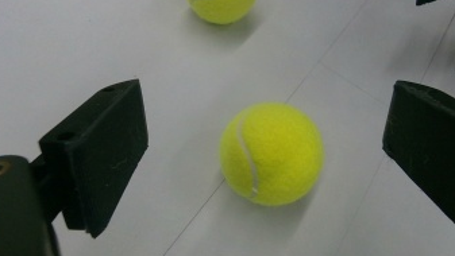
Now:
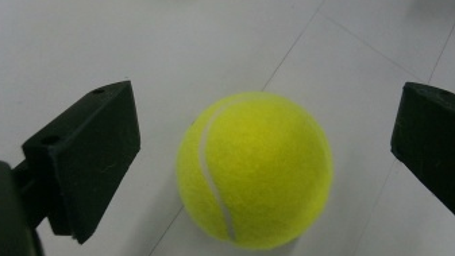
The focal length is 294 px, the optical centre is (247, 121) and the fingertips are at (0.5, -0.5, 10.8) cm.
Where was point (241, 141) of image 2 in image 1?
[264, 122]
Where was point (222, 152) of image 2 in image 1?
[251, 129]
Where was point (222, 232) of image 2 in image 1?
[249, 183]
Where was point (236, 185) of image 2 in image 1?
[260, 147]
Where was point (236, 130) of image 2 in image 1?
[261, 117]
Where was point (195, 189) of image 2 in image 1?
[232, 153]
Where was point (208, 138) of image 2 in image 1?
[242, 123]
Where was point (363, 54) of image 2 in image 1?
[353, 92]
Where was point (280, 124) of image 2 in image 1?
[289, 116]
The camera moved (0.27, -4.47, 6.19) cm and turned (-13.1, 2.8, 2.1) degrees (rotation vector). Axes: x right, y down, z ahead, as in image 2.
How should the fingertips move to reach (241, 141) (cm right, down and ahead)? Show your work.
In image 1: (264, 122)
Lens distortion: small
Corrected for the turn = (264, 122) rotated by (13.1, -2.8, -2.1) degrees = (249, 53)
Disparity in y = 53 - 141 = -88 px
Pixels from centre = 53 - 121 = -68 px
Depth = (focal length * move down - pixels from centre * move ahead) / disparity = (294 * (-4.47) - (-68) * 6.19) / (-88) = (-1314.18 - (-420.92)) / (-88) = -893.26 / (-88) = 10.2 cm
Right of the camera = (x - centre x) * depth / focal length = (241 - 247) * 10.2 / 294 = -0.2 cm
Down from the camera = (y - centre y) * depth / focal length = (141 - 121) * 10.2 / 294 = 0.7 cm
Offset = (right, down, depth) - fingertips = (-0.2, 0.7, 10.2) - (0.5, -0.5, 10.8) = (-0.7, 1.2, -0.6) cm
Between the fingers? yes
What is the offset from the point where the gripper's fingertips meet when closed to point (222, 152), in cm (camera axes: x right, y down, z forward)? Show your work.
In image 1: (251, 129)
Lens distortion: small
Corrected for the turn = (251, 129) rotated by (13.1, -2.8, -2.1) degrees = (236, 61)
Disparity in y = 61 - 152 = -91 px
Pixels from centre = 61 - 121 = -60 px
Depth = (focal length * move down - pixels from centre * move ahead) / disparity = (294 * (-4.47) - (-60) * 6.19) / (-91) = (-1314.18 - (-371.4)) / (-91) = -942.78 / (-91) = 10.4 cm
Right of the camera = (x - centre x) * depth / focal length = (222 - 247) * 10.4 / 294 = -0.9 cm
Down from the camera = (y - centre y) * depth / focal length = (152 - 121) * 10.4 / 294 = 1.1 cm
Offset = (right, down, depth) - fingertips = (-0.9, 1.1, 10.4) - (0.5, -0.5, 10.8) = (-1.4, 1.6, -0.4) cm
Between the fingers? maybe
